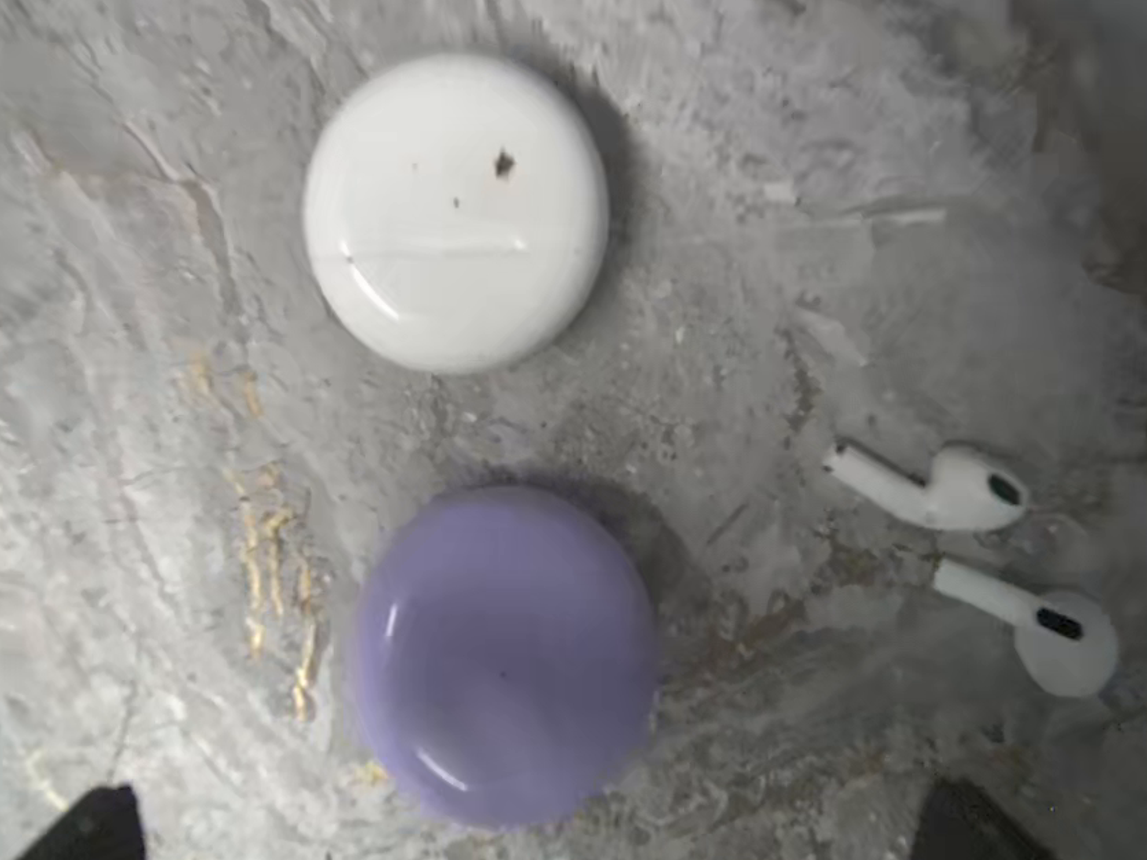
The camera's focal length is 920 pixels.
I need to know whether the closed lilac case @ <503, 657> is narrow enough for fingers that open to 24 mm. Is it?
no
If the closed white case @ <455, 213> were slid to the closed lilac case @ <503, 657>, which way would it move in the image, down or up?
down
